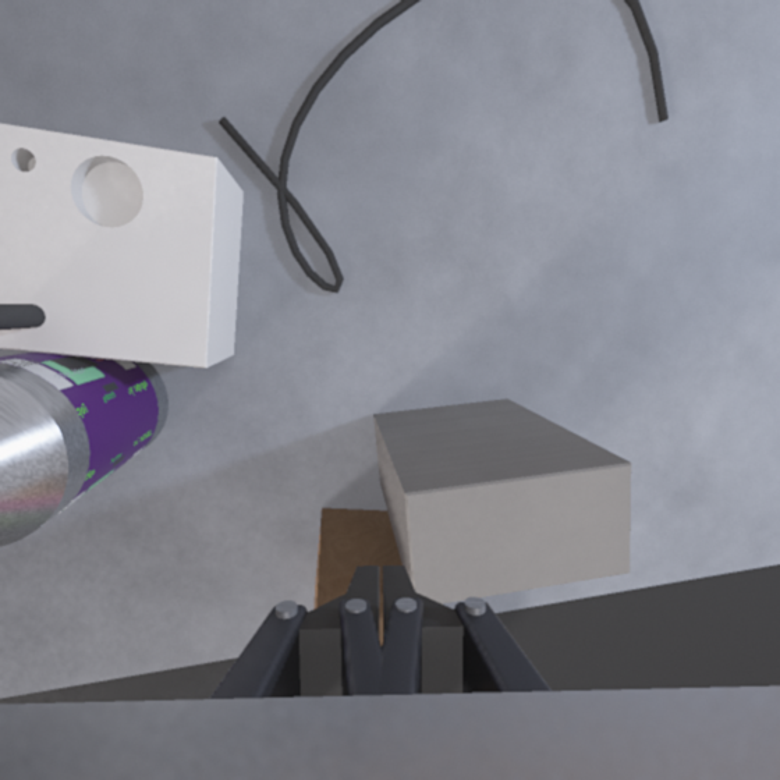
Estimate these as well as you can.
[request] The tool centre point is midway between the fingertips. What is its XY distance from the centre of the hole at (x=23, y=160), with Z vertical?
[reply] 18.3cm
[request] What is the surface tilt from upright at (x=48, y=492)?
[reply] 34 degrees
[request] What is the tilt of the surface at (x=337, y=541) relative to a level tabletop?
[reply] 90 degrees
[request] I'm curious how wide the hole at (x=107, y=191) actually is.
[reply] 2.6cm
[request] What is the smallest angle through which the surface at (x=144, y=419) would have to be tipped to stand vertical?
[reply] 0 degrees
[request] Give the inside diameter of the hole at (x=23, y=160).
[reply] 0.9cm
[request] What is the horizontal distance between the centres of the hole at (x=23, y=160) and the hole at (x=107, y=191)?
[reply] 3.1cm
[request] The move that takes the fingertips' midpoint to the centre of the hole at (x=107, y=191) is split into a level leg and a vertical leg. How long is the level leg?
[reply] 15.6cm
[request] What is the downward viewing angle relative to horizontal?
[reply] 78 degrees
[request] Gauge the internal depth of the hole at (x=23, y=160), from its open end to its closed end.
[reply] 1.0cm
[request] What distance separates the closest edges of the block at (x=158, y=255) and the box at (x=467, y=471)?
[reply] 8.4cm
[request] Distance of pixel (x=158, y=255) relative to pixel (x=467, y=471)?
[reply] 14.9cm
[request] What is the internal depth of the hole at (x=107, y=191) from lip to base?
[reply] 0.8cm
